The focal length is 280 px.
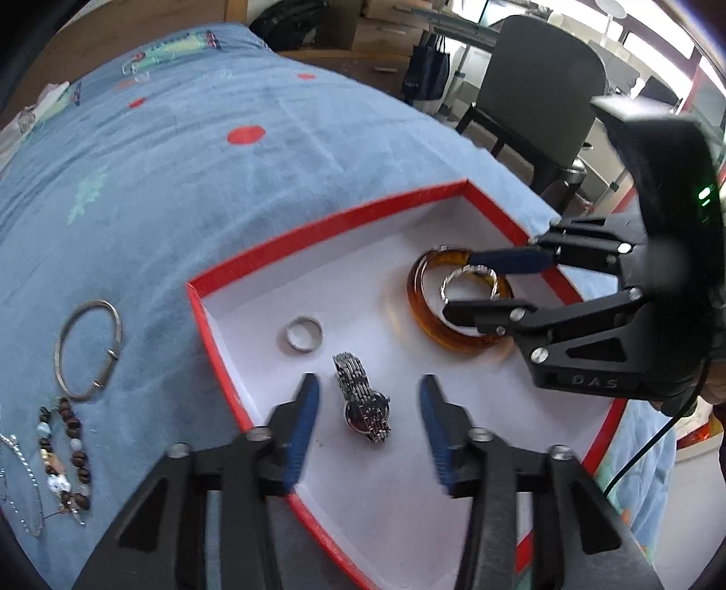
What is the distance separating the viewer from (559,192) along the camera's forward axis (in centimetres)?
97.1

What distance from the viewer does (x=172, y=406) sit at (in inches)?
4.38

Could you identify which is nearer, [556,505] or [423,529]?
[556,505]

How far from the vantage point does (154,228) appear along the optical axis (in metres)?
0.162

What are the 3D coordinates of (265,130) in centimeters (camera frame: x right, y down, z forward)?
(-11.5, -19.9, 25.0)

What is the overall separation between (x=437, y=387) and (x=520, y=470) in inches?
1.89

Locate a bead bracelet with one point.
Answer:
(66,458)

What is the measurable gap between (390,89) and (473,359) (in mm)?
1774

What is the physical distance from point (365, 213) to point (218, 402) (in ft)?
0.435

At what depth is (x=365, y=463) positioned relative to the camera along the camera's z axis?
124 mm

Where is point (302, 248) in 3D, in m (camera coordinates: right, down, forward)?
(-0.037, -0.034, 0.150)

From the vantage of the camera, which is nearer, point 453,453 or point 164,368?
point 453,453

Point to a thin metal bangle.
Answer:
(89, 349)

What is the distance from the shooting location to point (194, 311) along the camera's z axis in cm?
10.8

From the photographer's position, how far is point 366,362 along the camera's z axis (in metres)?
0.150

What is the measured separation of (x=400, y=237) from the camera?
0.194 metres

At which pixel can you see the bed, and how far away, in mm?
(180,181), 191 mm

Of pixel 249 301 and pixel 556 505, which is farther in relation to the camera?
pixel 249 301

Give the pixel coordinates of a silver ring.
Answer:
(304, 333)

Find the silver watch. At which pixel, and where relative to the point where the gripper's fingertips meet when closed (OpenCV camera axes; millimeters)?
(364, 404), offset (-2, 10, -3)

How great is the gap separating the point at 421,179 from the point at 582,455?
0.877ft

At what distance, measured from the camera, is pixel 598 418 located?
0.150 metres
